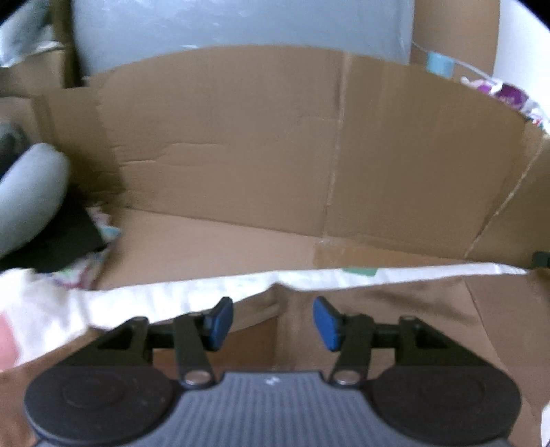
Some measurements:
depth of pixel (x=354, y=348): 0.072 m
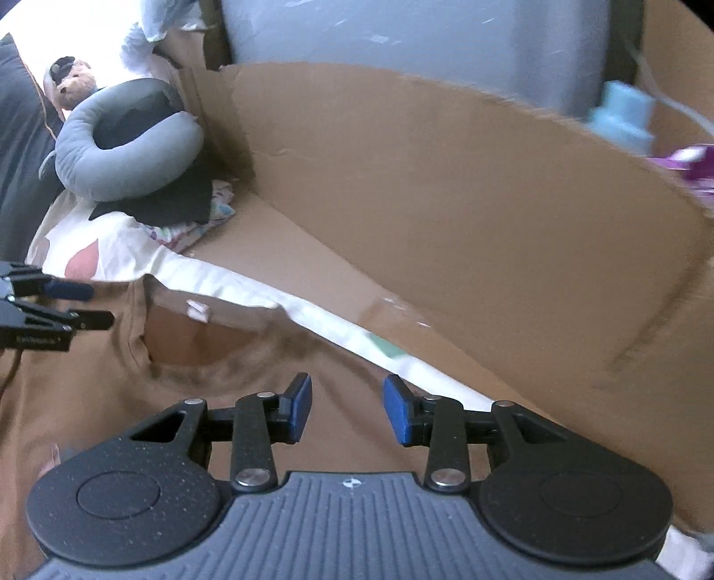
depth of pixel (x=381, y=139): 0.220 m
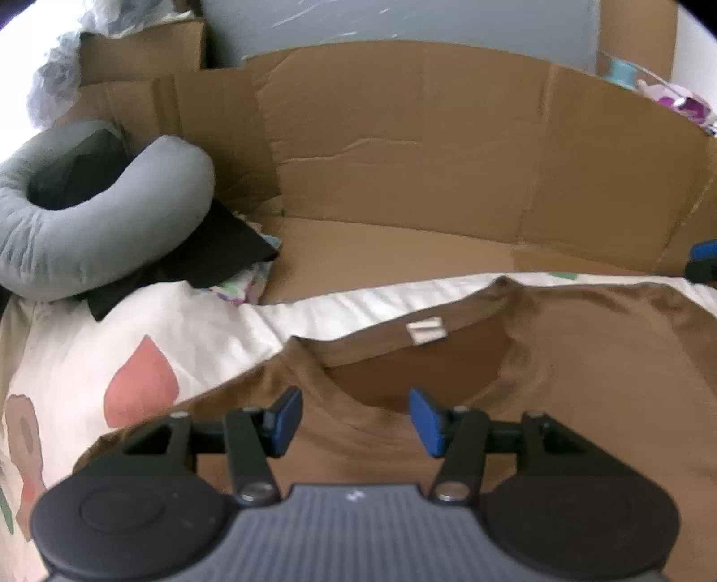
depth of pixel (x=498, y=389): 0.191 m
